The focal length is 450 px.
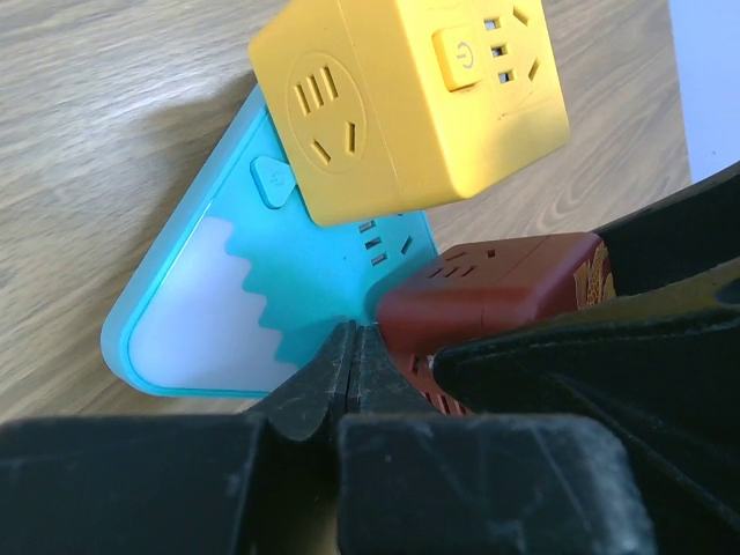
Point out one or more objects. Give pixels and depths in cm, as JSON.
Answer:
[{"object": "red cube", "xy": [486, 289], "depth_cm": 12.0}, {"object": "teal block", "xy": [231, 312], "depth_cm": 12.1}]

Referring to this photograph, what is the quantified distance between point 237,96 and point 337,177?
0.245 ft

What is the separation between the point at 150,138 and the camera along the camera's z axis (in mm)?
147

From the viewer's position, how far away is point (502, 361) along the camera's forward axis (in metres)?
0.104

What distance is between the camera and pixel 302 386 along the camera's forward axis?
0.092 meters

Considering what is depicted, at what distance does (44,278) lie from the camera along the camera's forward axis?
133mm

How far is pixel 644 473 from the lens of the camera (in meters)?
0.088

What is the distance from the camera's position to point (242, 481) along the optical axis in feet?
0.112

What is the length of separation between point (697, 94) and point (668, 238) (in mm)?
437

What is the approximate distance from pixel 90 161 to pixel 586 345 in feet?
0.479

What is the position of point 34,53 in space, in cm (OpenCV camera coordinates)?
(-9.6, -6.5, 12.7)

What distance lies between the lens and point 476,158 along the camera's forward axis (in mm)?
101

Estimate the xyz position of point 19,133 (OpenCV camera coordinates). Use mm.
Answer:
(-100, -42, 126)

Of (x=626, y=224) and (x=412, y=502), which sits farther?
(x=626, y=224)

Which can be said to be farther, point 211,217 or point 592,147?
point 592,147

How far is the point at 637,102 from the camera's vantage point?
36.3 centimetres

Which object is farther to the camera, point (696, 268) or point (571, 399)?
point (696, 268)

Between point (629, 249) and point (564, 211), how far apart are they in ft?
0.591
